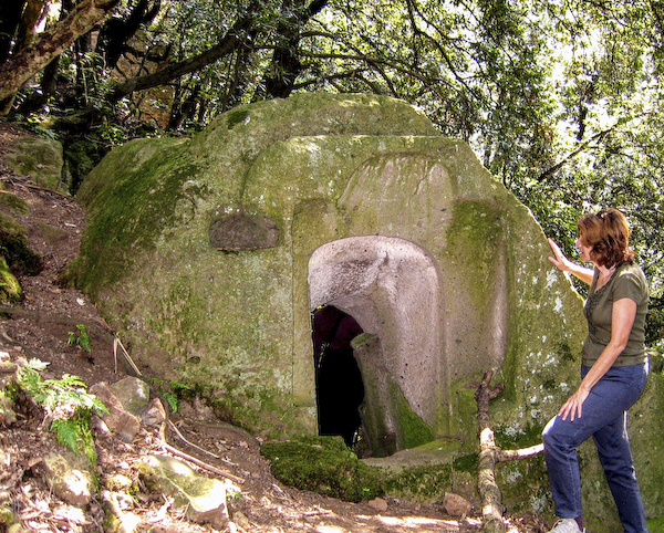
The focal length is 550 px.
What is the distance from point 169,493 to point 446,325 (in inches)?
96.4

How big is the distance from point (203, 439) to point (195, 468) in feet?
1.67

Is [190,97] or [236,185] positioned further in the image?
[190,97]

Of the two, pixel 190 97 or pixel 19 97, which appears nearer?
pixel 19 97

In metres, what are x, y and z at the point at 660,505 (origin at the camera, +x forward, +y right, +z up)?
(4.04, 2.39, -1.75)

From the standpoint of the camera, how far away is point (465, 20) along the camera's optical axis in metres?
7.42

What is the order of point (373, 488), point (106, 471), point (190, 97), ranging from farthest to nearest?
point (190, 97)
point (373, 488)
point (106, 471)

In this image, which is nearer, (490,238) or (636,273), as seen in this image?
(636,273)

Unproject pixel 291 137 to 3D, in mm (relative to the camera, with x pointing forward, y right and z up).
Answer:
(3971, -290, 925)

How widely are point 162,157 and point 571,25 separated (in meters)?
6.05

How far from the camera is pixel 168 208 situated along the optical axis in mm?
3791

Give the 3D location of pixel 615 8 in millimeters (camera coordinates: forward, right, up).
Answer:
(7082, 3633, 3307)

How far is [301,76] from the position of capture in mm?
7652

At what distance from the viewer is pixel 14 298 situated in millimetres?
3568

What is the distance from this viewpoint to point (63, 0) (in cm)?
694

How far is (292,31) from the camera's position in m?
6.51

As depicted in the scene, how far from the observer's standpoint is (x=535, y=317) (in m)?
4.06

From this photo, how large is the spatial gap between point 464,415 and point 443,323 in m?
0.69

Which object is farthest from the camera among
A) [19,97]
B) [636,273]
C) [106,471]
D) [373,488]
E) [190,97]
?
[190,97]

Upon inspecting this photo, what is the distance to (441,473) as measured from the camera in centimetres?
378

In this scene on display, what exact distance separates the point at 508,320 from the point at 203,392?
225 centimetres

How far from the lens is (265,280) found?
378 centimetres

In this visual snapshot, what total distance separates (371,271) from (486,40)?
397 cm
